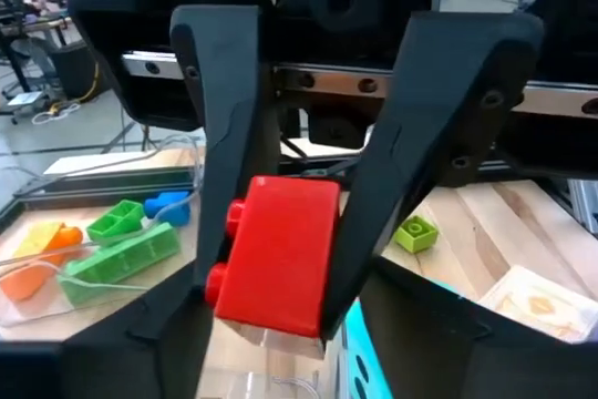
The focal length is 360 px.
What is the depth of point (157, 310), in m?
0.068
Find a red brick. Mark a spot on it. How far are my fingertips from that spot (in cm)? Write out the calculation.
Where the fingertips would meet: at (289, 265), depth ≈ 11.0 cm
Red brick: at (280, 255), depth ≈ 6.9 cm
Forward = object depth - fingertip depth = 6.9 - 11.0 = -4.1 cm
Right of the fingertips ≈ -0.5 cm
Down from the fingertips ≈ -0.9 cm
Straight-line distance = √(forward² + right² + down²) = √((-4.1)² + (-0.5)² + (-0.9)²) = 4.2 cm
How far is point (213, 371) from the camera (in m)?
0.293
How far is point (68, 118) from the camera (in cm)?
389.3
